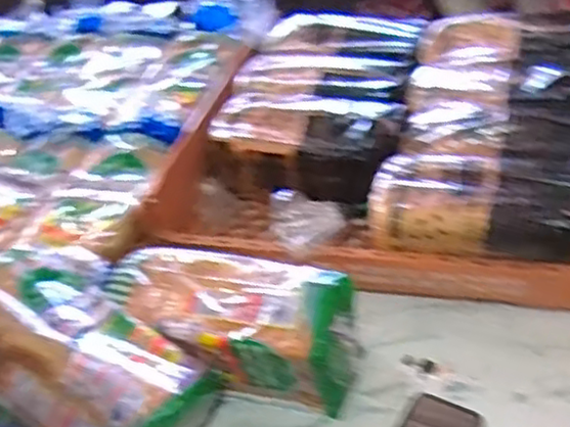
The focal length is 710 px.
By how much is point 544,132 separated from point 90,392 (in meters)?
0.584

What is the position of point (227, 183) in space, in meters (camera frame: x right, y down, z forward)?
(-0.075, -0.040, 1.024)

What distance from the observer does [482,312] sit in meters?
0.788

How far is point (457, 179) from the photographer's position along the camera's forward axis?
0.788 meters

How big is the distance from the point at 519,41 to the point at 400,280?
1.467 ft

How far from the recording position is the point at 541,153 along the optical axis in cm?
79.9

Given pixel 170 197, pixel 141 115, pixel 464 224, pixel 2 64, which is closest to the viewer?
pixel 464 224

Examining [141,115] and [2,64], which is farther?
[2,64]

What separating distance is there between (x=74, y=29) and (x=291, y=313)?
798 mm

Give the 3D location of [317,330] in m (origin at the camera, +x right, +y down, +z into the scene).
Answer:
(0.034, 0.116, 0.694)

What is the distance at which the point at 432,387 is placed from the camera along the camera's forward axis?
0.726 m

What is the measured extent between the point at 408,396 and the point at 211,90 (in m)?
0.542

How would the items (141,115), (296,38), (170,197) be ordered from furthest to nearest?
(296,38), (141,115), (170,197)

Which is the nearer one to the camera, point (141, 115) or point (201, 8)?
point (141, 115)

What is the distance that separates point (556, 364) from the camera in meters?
0.703

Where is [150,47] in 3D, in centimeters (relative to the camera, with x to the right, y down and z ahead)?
(-20.4, -26.0, 120.1)

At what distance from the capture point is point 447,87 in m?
0.983

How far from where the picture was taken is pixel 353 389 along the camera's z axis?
0.747m

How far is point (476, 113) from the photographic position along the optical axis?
2.932ft

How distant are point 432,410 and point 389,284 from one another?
158mm

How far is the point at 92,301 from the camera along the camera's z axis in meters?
0.756

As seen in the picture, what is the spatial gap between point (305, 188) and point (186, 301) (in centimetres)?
22.0

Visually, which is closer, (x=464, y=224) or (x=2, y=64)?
(x=464, y=224)
